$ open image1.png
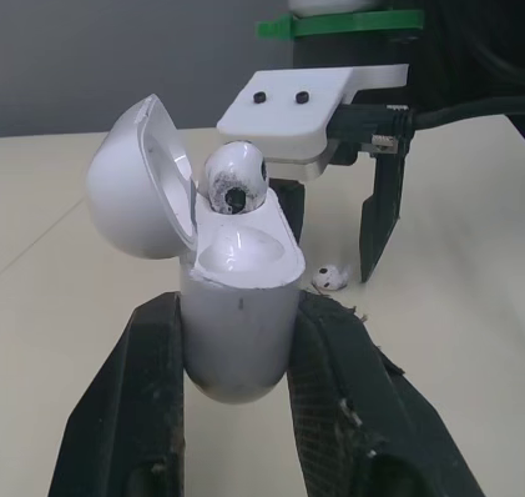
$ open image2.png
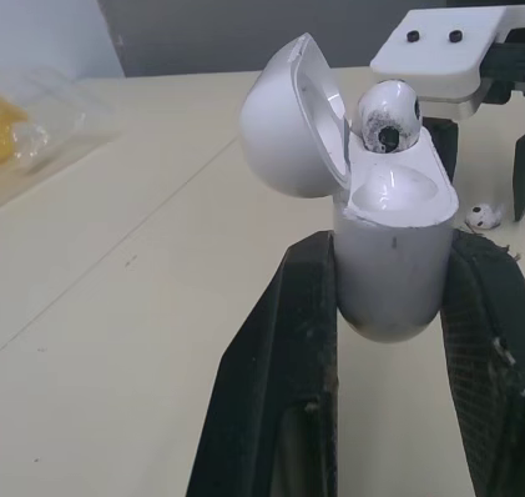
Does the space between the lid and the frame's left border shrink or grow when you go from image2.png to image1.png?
shrink
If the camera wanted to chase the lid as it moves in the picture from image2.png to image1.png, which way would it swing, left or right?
left
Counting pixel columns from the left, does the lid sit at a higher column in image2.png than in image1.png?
yes
